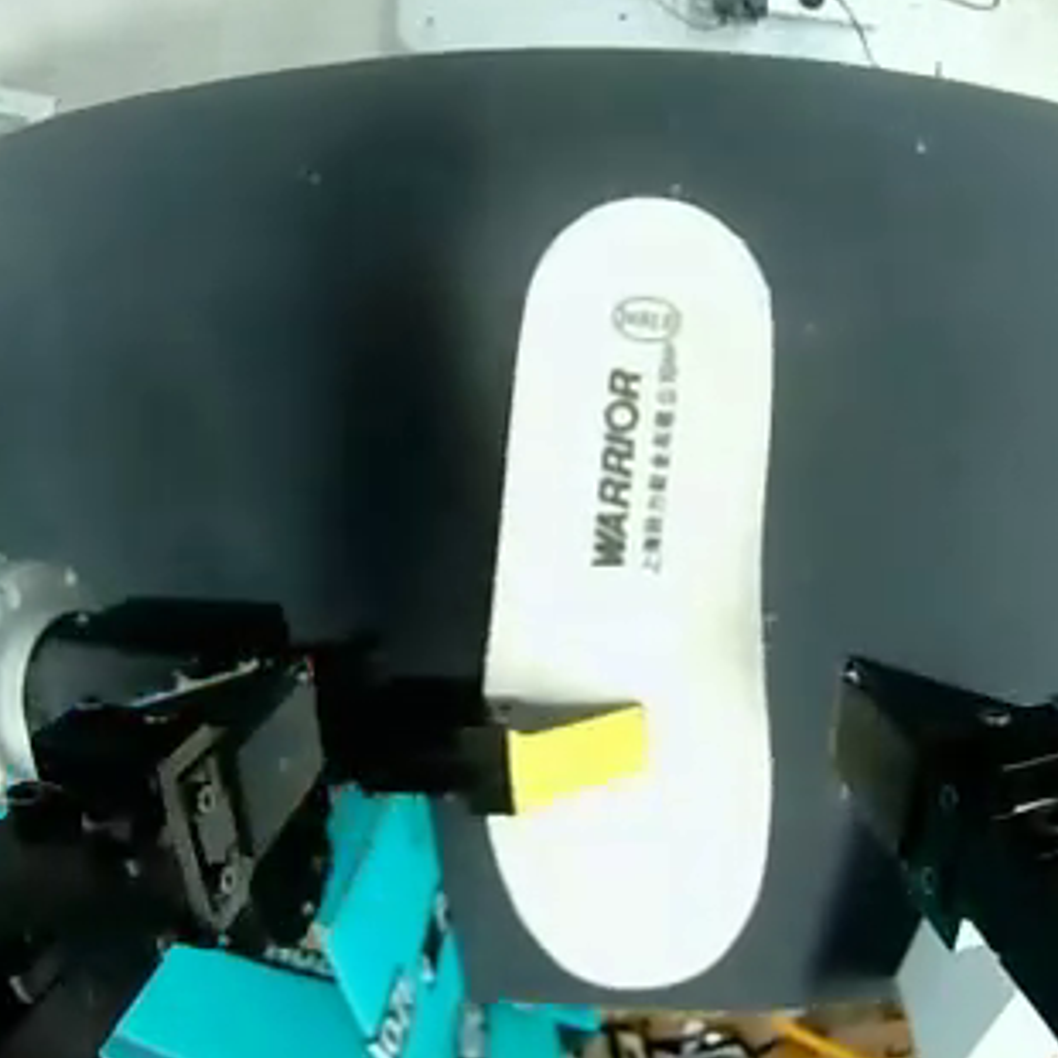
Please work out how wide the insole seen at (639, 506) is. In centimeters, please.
Around 7.1 centimeters, I'd say.
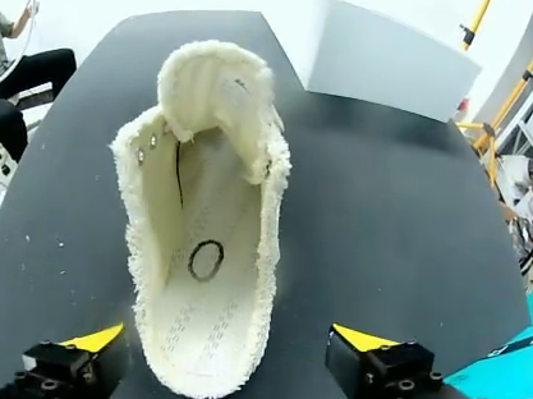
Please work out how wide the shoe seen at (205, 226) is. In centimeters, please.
Around 7.5 centimeters, I'd say.
